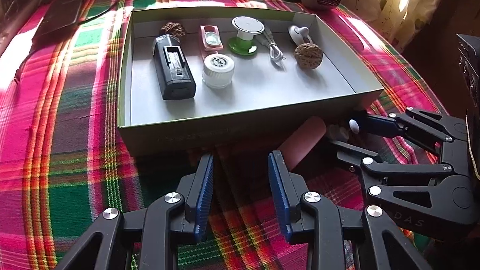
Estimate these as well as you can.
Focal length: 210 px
To pick up the white cap at pixel x=219, y=66, how wide is it across?
[A] 51 mm [B] 25 mm [C] 12 mm
B
Which is at a greater distance from the camera, the small walnut at pixel x=308, y=54 or the white cap at pixel x=219, y=66?
[A] the small walnut [B] the white cap
A
